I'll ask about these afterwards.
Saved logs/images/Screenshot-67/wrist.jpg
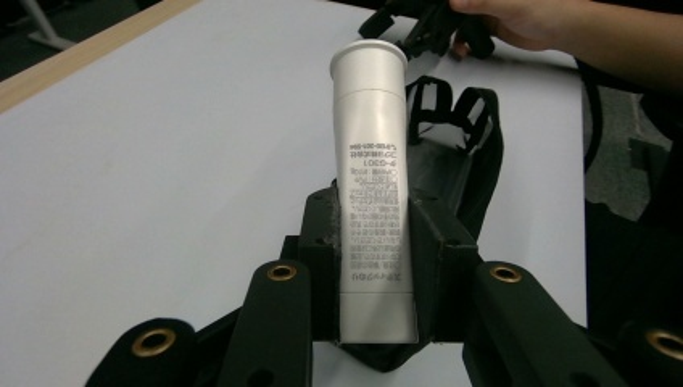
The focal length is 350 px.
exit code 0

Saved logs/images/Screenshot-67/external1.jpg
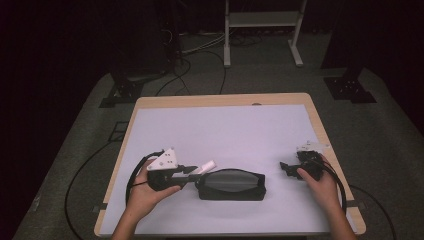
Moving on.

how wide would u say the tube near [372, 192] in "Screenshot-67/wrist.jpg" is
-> 2cm
